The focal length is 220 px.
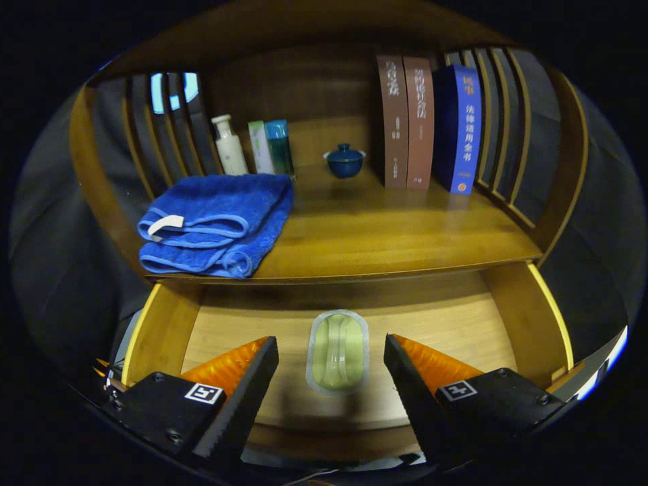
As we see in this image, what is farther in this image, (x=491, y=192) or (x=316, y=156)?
(x=316, y=156)

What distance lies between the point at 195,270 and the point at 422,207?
297mm

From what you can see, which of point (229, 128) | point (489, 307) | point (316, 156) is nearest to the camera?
point (489, 307)

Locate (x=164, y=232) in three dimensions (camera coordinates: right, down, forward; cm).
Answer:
(-18.8, -1.6, 21.0)

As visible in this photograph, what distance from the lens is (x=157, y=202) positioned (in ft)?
0.734

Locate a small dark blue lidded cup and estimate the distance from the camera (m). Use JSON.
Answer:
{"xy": [344, 160], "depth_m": 0.337}

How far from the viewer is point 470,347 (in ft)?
0.703

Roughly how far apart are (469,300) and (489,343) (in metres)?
0.087

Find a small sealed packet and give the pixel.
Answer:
(338, 350)

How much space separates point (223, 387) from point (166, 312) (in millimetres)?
242

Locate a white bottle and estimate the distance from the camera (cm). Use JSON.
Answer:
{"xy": [230, 145], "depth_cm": 32.9}

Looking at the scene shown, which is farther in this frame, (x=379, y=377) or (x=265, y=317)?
(x=265, y=317)

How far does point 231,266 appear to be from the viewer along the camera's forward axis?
19.7cm

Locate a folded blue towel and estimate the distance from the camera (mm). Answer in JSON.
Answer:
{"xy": [219, 223], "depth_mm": 212}

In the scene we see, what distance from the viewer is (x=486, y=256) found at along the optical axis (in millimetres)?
191

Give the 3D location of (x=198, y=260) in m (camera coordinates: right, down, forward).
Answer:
(-0.130, 0.020, 0.203)

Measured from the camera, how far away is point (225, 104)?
0.356 meters

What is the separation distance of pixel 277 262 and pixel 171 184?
24.5 cm

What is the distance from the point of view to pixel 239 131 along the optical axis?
409 mm

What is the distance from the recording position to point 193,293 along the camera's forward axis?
12.07 inches

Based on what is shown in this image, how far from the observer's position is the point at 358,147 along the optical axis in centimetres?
43.1

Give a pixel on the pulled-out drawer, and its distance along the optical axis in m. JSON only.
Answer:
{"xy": [161, 331], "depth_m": 0.215}
